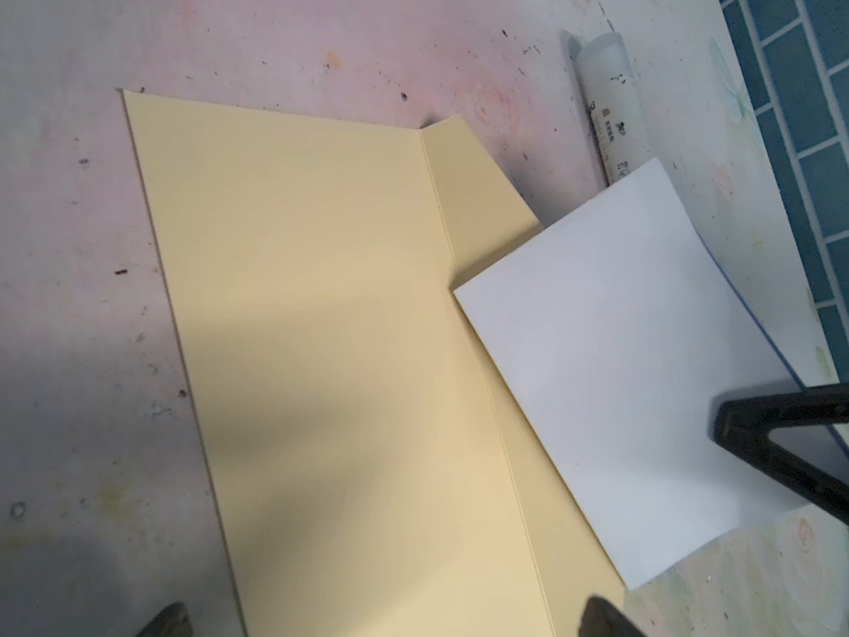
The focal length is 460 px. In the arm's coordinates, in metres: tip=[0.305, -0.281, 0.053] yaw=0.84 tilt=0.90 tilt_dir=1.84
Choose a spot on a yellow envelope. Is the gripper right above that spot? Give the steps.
Yellow envelope: at (421, 563)
Where the gripper would land: (291, 586)
Offset right in the image ~ 0.046 m
Offset up in the image ~ 0.002 m
Image right, in the arm's axes = (cos(yaw), sin(yaw)) = (cos(0.84), sin(0.84)) = (0.667, 0.745)
Image up, in the arm's axes = (-sin(yaw), cos(yaw)) = (-0.745, 0.667)
Move = offset right * image right + offset up * image up = 0.046 * (0.667, 0.745) + 0.002 * (-0.745, 0.667) = (0.029, 0.036) m
Target = tip + move = (0.305, -0.281) + (0.029, 0.036) = (0.334, -0.245) m
Length of the move = sqrt(0.029**2 + 0.036**2) = 0.046 m
Lined up (within 0.02 m)? 0.046 >= 0.02, so no
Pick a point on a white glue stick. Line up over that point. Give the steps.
White glue stick: at (602, 59)
Where the gripper would land: (291, 586)
Offset right in the image ~ 0.168 m
Offset up in the image ~ 0.244 m
Image right, in the arm's axes = (cos(yaw), sin(yaw)) = (cos(0.84), sin(0.84)) = (0.667, 0.745)
Image up, in the arm's axes = (-sin(yaw), cos(yaw)) = (-0.745, 0.667)
Move = offset right * image right + offset up * image up = 0.168 * (0.667, 0.745) + 0.244 * (-0.745, 0.667) = (-0.070, 0.288) m
Target = tip + move = (0.305, -0.281) + (-0.070, 0.288) = (0.235, 0.007) m
Length of the move = sqrt((-0.070)**2 + 0.288**2) = 0.296 m
Lined up before the move (within 0.02 m)? 0.296 >= 0.02, so no
